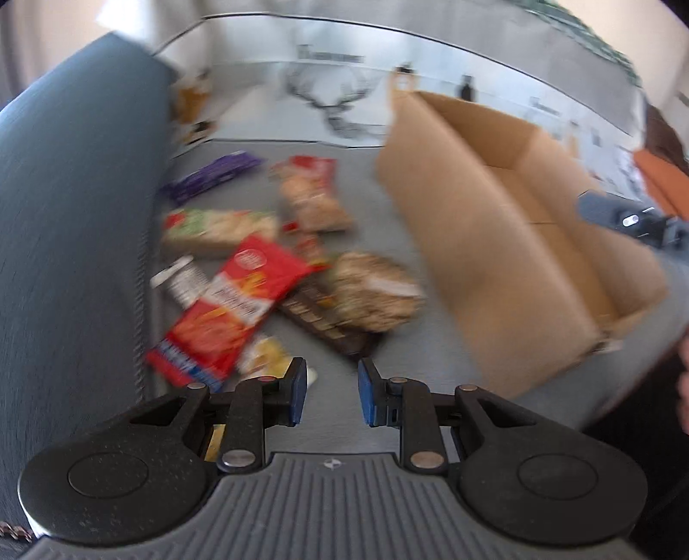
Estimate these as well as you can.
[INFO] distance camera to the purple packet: 32.7 centimeters
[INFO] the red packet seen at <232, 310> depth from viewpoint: 23.8 centimeters
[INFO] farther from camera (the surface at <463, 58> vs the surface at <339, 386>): The surface at <463, 58>
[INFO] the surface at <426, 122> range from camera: 30.1 centimeters
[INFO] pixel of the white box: Not found
